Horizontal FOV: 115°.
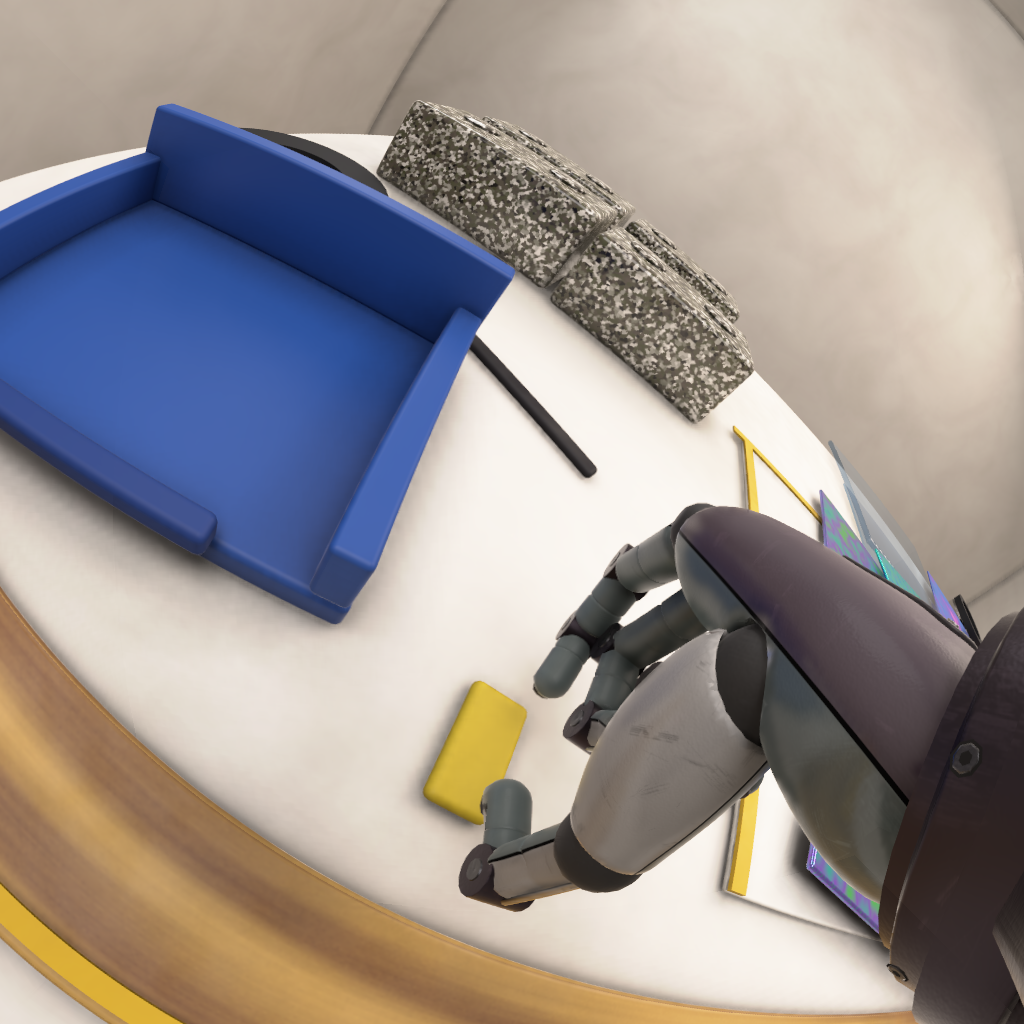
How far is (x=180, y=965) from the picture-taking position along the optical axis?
82 mm

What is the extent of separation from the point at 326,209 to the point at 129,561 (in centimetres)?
22.8

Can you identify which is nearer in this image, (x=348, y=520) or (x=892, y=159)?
(x=348, y=520)

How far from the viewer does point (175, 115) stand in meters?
0.20

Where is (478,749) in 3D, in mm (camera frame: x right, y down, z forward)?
(-14, 97, 193)

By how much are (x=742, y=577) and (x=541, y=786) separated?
16.5 centimetres

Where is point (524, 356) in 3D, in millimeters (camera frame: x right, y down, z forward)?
(11, -132, 417)

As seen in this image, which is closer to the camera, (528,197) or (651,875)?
(651,875)

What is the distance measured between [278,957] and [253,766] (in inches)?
2.72

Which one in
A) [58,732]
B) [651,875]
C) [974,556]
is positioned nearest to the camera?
[58,732]

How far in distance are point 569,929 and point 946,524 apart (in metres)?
2.68

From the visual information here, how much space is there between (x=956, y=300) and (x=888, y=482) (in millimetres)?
885

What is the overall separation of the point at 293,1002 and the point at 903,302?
2304 mm

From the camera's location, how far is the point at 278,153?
23.1 centimetres

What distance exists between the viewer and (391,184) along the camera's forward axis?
506 mm

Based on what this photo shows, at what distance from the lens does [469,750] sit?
0.624 feet

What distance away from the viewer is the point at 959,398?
153.0 cm

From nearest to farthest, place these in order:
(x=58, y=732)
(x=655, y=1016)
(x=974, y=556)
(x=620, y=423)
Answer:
(x=58, y=732)
(x=655, y=1016)
(x=620, y=423)
(x=974, y=556)

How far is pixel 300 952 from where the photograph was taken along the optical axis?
4.11 inches

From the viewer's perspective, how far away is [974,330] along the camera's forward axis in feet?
4.44

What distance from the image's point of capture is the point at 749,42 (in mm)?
1111

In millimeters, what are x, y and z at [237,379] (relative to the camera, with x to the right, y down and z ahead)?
(-133, -64, 216)

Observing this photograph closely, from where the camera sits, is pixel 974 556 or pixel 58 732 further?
pixel 974 556
